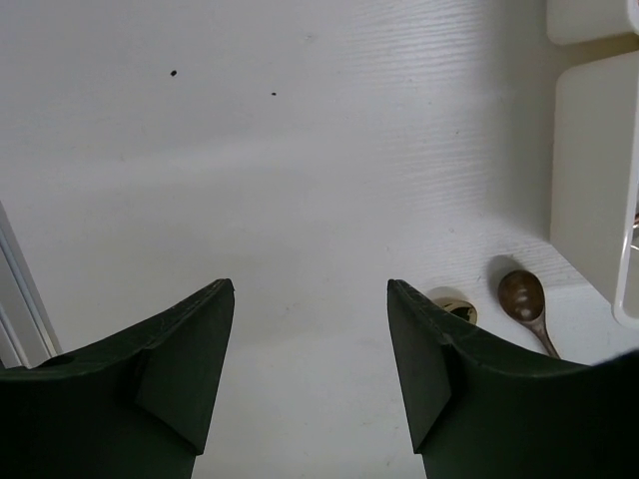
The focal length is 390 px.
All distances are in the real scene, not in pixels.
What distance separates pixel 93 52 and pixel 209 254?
0.508 feet

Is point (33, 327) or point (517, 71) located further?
point (33, 327)

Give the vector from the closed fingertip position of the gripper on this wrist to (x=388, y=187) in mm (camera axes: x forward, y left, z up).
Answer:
(127, -53, 57)

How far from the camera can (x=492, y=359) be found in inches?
2.83

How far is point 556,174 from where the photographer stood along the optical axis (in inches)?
10.09

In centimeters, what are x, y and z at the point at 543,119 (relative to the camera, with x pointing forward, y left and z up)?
(25.9, -14.8, 8.4)

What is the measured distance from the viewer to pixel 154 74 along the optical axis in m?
0.257

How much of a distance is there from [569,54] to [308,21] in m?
0.167

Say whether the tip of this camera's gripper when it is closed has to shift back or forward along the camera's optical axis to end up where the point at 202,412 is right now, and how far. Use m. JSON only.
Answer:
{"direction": "back", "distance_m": 0.035}

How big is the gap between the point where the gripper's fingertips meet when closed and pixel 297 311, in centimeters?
16.5

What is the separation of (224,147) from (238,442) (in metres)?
0.262

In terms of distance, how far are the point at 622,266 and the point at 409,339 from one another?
146 millimetres

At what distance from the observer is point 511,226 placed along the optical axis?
0.283 meters

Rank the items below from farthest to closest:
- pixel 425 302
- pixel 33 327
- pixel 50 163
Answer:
pixel 33 327, pixel 50 163, pixel 425 302

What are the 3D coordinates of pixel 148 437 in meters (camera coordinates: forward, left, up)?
(0.080, 0.036, -0.040)

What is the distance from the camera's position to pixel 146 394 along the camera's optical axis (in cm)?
7.9

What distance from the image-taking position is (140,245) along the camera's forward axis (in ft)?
0.970

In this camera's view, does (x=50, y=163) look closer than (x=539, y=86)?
No

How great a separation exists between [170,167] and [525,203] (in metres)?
0.254

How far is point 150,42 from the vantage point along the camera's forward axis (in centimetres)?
25.1

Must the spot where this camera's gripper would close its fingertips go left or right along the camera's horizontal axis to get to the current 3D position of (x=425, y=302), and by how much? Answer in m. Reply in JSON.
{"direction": "right", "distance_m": 0.036}

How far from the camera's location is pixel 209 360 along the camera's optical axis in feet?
0.400

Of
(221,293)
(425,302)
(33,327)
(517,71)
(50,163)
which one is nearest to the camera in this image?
(425,302)

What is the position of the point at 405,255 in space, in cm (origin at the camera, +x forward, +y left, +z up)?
(29.2, -6.2, -0.8)

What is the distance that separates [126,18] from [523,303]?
33.3 cm

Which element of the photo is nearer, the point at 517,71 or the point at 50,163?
the point at 517,71

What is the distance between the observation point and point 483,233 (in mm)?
285
